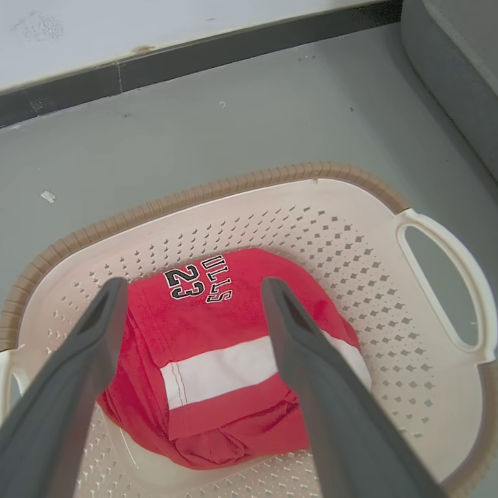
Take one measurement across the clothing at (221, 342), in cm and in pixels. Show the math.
Actual span ≈ 17.2 cm
Opposite edges: (201, 259), (251, 458)
Apparent span = √((251 - 201)² + (458 - 259)²) = 205 px
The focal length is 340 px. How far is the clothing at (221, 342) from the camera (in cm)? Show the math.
Distance from the camera = focal length × actual span / apparent span = 340 × 17.2 / 205 = 28.5 cm
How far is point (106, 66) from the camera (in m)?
0.393
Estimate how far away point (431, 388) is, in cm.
24.5
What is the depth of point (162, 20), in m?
0.370
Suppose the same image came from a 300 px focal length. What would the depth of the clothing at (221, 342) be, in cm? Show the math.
Distance from the camera = focal length × actual span / apparent span = 300 × 17.2 / 205 = 25.2 cm
